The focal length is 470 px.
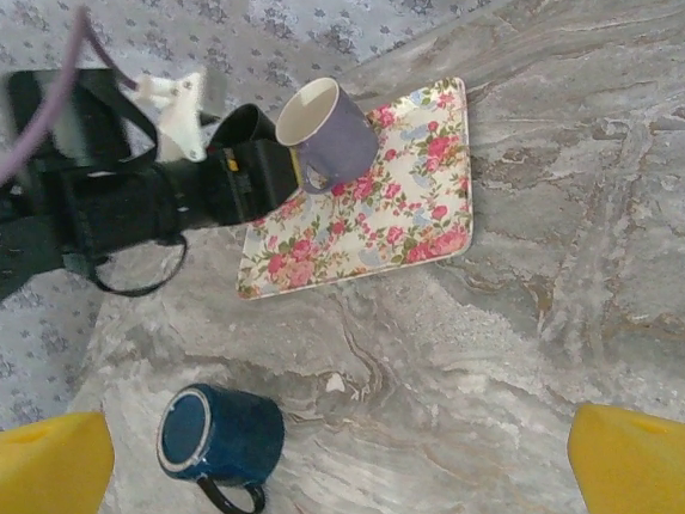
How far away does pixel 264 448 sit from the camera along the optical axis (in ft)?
1.40

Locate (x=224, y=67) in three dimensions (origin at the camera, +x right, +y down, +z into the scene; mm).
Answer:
(-176, -281, 686)

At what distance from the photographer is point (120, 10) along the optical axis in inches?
24.23

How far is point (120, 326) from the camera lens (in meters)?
0.72

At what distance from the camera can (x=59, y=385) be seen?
773 millimetres

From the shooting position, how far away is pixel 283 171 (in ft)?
1.30

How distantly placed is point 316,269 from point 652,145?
1.062 ft

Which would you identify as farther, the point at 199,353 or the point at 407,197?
the point at 199,353

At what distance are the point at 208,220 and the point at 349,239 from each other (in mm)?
172

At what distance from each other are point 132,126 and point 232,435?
0.866 ft

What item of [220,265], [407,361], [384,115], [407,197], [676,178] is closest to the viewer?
[676,178]

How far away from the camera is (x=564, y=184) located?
385 mm

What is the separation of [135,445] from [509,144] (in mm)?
557

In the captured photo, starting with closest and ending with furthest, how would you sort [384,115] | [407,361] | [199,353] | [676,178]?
[676,178] < [407,361] < [384,115] < [199,353]

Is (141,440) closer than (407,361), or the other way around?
(407,361)

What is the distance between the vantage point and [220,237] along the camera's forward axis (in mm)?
658

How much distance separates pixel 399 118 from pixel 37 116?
0.37m

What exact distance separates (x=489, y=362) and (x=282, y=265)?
10.70 inches

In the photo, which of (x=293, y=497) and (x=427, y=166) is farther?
(x=427, y=166)

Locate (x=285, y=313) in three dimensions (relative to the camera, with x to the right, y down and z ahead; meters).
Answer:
(-0.063, 0.063, 0.516)

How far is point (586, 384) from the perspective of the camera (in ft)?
1.04

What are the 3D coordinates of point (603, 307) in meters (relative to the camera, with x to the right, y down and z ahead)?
(0.183, 0.036, 0.329)

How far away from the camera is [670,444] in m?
0.07
